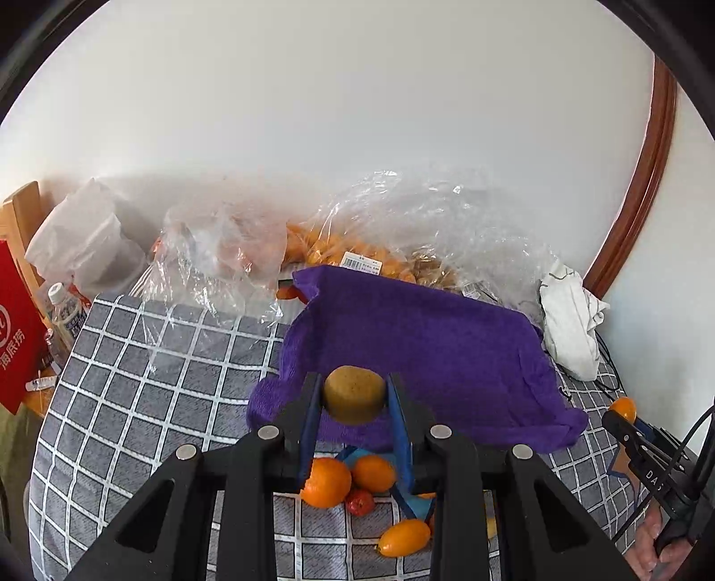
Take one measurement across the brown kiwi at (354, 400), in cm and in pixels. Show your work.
Physical size ≈ 2.6 cm
Opposite edges: (354, 366), (354, 426)
Apparent size = 426 - 366 = 60 px
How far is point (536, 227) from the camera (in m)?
0.460
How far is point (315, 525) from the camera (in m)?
0.165
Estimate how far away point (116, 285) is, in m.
0.346
